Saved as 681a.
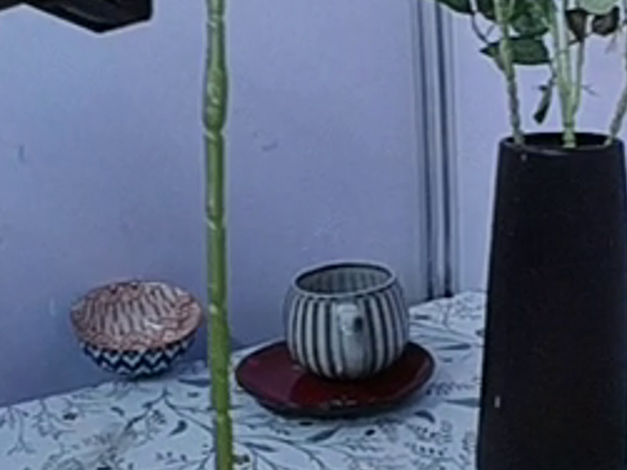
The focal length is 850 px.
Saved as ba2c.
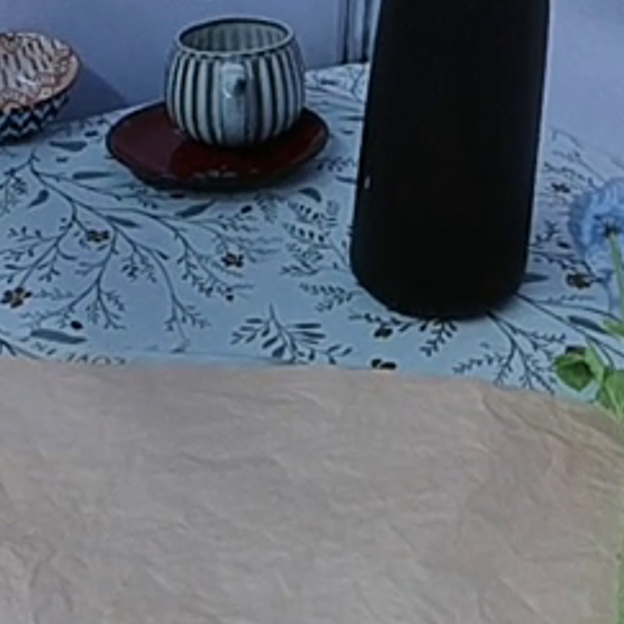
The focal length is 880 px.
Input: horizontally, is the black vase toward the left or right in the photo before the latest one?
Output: right
